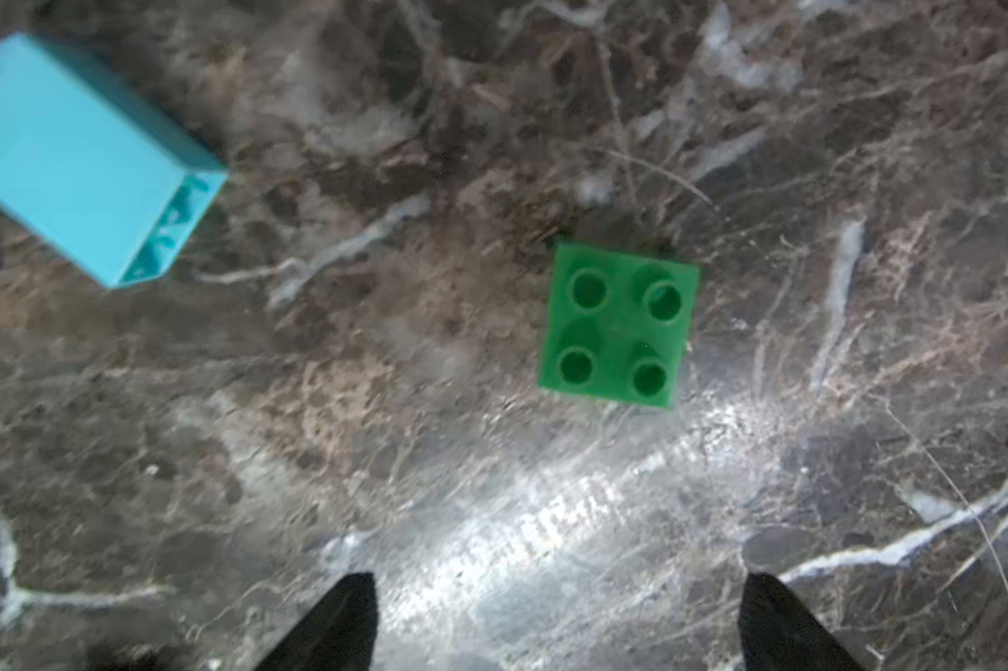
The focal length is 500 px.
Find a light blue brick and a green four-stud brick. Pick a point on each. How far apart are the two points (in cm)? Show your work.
Light blue brick: pixel (85, 159), depth ≈ 10.3 cm
Green four-stud brick: pixel (619, 326), depth ≈ 11.0 cm
Offset across the image ≈ 11.7 cm
Depth offset = 11.0 - 10.3 = 0.7 cm
Distance = √(offset across the image² + depth offset²) = √(11.7² + 0.7²) = 11.7 cm
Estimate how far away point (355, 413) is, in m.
0.135
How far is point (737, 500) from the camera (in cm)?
14.4
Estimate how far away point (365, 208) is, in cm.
12.2
